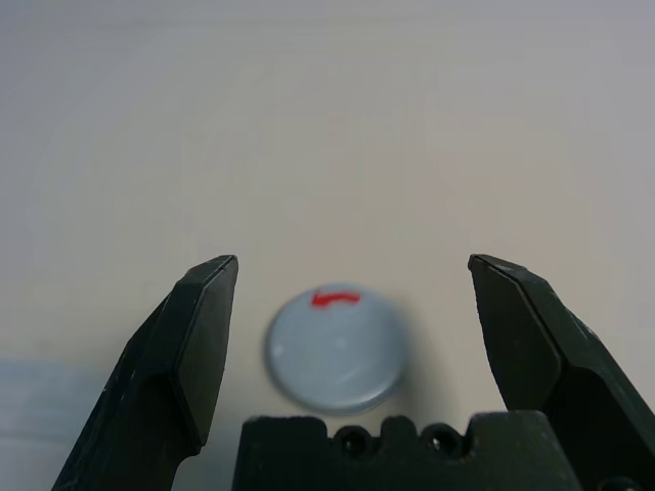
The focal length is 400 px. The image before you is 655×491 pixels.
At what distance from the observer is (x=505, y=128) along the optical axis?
24.3 cm

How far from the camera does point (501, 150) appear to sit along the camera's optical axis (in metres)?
0.23

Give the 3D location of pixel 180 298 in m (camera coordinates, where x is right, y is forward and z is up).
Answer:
(-0.034, 0.099, -0.013)

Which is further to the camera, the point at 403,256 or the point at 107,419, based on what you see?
the point at 403,256

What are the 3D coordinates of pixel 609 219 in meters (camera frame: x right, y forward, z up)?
(0.137, 0.189, 0.012)

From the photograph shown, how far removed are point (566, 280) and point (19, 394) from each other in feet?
0.72

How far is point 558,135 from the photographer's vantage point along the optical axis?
0.23m

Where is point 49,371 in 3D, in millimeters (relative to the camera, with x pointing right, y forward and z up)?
(-106, 157, -50)

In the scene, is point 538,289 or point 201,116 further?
point 201,116

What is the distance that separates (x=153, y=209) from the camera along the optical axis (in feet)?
0.71

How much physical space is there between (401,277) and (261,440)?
124mm

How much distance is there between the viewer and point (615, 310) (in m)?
0.16

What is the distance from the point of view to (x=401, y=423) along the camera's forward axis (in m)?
0.06

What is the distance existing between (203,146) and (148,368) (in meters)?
0.20

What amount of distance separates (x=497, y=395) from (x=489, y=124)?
0.560 feet

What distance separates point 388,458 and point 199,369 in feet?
0.17

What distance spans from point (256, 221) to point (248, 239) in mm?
13

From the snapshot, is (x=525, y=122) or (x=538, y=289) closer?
(x=538, y=289)

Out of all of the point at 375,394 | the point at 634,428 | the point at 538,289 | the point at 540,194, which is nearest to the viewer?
the point at 634,428

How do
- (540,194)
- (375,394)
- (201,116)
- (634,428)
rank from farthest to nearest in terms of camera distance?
(201,116) > (540,194) > (375,394) > (634,428)

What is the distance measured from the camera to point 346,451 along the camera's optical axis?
0.06 m

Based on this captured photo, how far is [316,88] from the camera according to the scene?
0.29 metres

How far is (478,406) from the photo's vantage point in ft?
0.45
